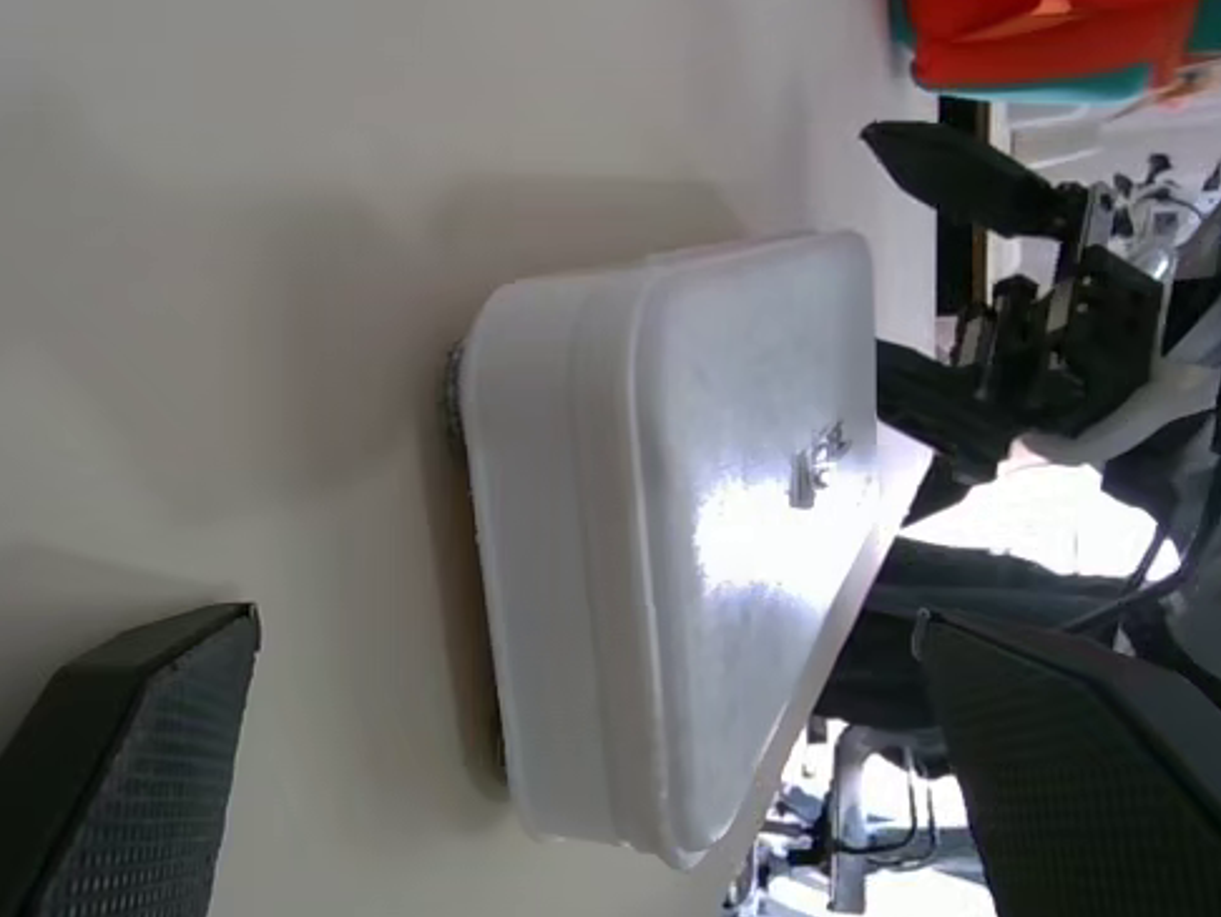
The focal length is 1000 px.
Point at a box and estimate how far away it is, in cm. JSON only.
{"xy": [679, 538], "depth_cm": 11.8}
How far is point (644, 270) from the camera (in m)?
0.12
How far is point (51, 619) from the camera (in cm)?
8.5
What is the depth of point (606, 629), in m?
0.12
